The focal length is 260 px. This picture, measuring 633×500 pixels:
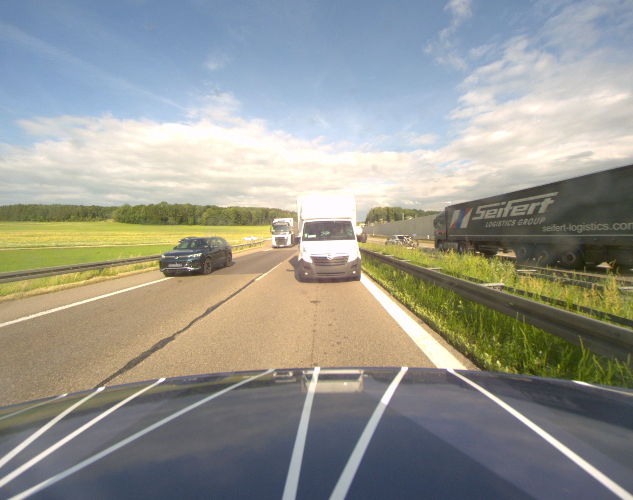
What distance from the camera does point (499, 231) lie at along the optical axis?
15.4 metres

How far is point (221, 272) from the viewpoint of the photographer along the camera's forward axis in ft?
40.9

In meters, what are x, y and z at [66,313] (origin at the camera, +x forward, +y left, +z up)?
(6.32, 6.02, -1.53)

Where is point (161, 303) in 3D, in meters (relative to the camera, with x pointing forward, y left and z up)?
(6.95, 4.13, -1.41)

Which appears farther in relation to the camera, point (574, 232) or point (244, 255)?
point (244, 255)

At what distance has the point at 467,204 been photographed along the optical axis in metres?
18.6

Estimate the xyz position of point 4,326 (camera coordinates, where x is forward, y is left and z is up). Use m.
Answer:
(5.53, 6.55, -1.59)

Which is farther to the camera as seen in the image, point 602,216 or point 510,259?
point 510,259

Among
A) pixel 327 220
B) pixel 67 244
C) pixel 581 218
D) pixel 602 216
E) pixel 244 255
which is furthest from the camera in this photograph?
pixel 67 244

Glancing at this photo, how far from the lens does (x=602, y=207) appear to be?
383 inches

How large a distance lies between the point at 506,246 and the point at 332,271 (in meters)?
13.0

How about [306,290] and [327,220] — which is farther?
[327,220]

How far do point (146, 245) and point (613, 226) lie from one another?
3180 inches

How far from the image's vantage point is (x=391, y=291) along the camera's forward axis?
6.94 meters

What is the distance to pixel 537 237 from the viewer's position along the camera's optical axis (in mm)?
12599

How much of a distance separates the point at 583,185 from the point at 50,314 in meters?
18.2

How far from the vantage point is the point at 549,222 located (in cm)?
1197

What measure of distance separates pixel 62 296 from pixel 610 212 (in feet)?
62.9

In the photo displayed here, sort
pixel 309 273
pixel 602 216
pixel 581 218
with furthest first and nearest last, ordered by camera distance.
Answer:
1. pixel 581 218
2. pixel 602 216
3. pixel 309 273

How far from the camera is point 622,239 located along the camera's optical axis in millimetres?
9088

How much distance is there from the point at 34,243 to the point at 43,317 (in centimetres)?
8820

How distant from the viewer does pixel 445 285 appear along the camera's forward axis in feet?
15.7

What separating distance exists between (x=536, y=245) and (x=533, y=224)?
1.08m
